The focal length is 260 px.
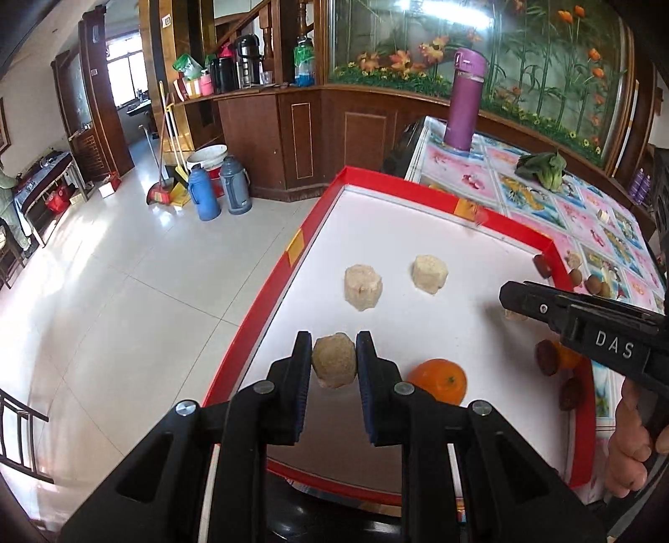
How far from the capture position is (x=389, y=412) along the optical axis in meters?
0.071

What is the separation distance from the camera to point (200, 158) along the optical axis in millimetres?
1459

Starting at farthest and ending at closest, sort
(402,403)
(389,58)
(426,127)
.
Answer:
1. (389,58)
2. (426,127)
3. (402,403)

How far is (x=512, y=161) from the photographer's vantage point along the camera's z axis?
43.7 cm

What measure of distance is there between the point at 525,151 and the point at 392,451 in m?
0.768

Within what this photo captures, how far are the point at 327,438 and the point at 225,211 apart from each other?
1666 mm

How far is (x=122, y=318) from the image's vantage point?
100.0cm

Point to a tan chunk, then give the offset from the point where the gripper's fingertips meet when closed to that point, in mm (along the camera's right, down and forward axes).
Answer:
(335, 366), offset (2, 5, -22)

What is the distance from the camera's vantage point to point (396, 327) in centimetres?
16.8

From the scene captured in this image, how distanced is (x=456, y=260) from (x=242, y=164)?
1596mm

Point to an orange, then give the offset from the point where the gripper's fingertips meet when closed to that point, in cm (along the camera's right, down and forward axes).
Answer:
[439,380], offset (5.5, 1.8, -1.7)

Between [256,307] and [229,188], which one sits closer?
[256,307]

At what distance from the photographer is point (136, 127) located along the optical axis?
8.213 feet

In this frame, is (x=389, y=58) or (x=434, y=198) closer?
(x=434, y=198)

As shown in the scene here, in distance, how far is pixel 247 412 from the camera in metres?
0.064

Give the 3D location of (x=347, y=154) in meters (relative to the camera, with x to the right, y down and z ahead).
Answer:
(0.091, -0.711, 1.394)

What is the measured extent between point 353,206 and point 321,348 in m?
0.176

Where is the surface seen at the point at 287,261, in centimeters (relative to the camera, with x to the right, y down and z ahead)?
(-3.0, -1.0, 17.4)

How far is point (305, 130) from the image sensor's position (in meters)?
1.287
